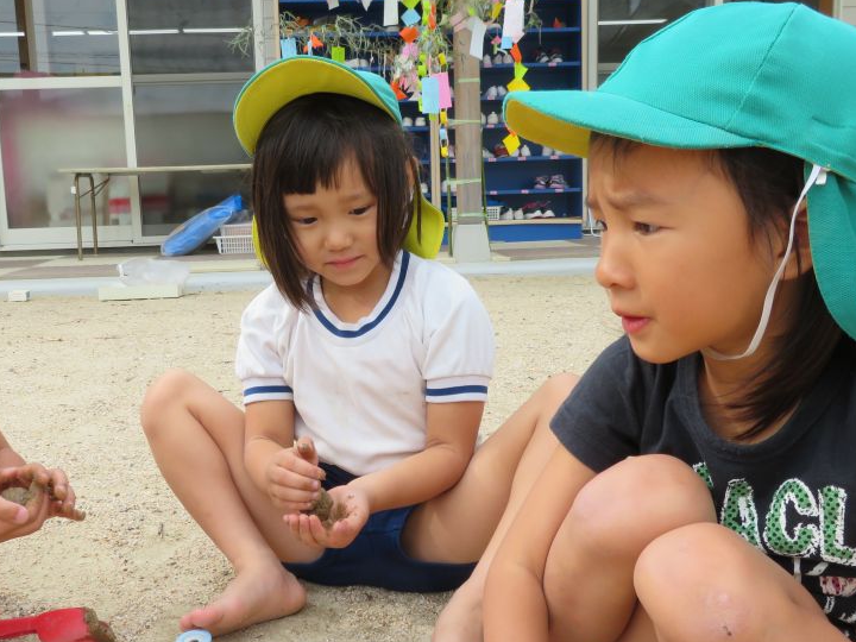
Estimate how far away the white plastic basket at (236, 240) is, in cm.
653.1
